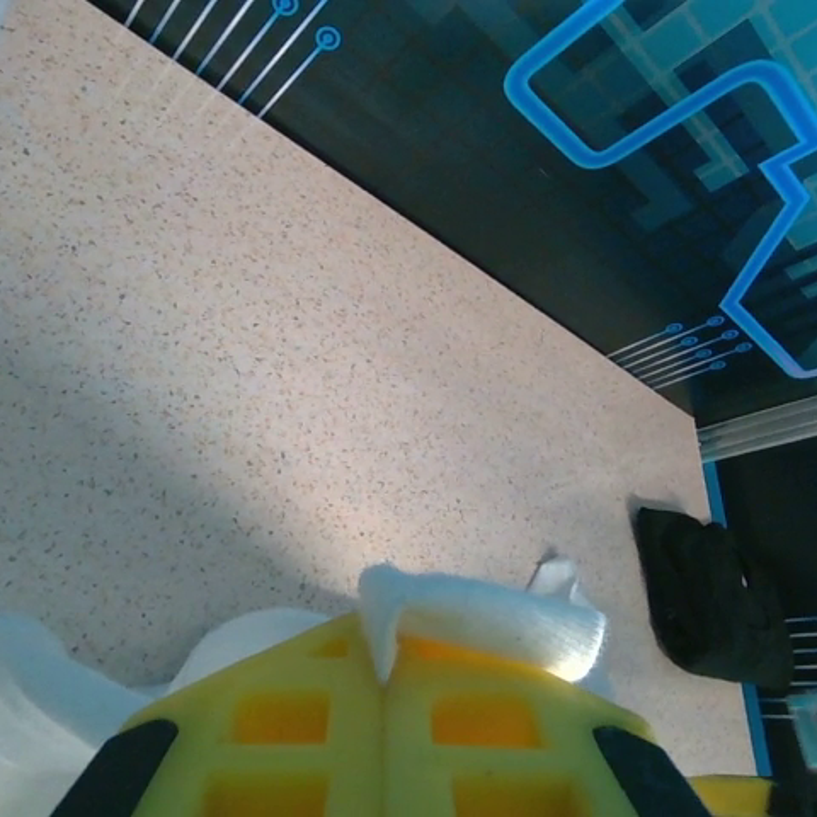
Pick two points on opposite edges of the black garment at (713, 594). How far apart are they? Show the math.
Real span ~ 16.4 cm
Edges: (701, 523), (729, 680)
Span in pixels = sqrt((729 - 701)**2 + (680 - 523)**2) = 159 px
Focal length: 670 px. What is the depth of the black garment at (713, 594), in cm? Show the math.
Depth = focal length * real span / span in pixels = 670 * 16.4 / 159 = 69.1 cm
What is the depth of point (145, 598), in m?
0.343
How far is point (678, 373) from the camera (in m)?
0.830
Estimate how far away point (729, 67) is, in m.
0.467
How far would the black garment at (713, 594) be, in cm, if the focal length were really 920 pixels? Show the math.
Depth = focal length * real span / span in pixels = 920 * 16.4 / 159 = 94.9 cm
